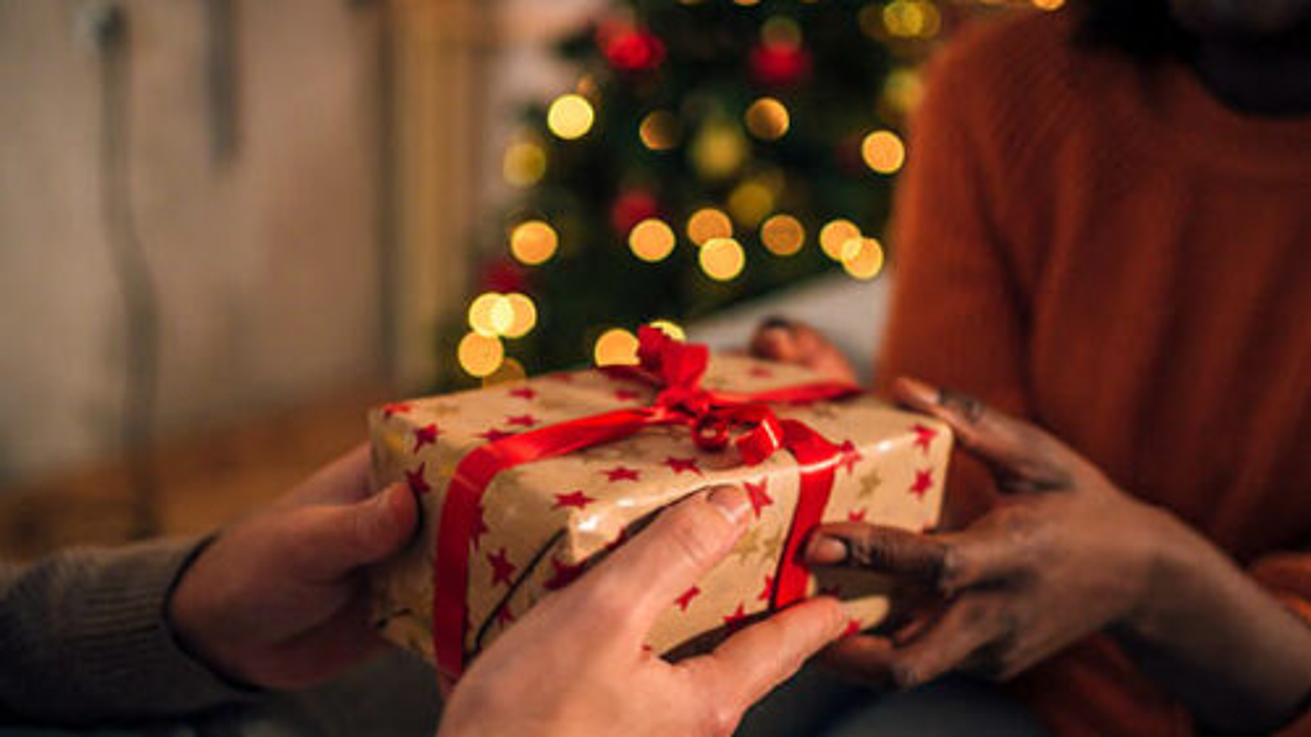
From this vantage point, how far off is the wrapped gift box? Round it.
46 cm
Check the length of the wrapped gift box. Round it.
23 cm
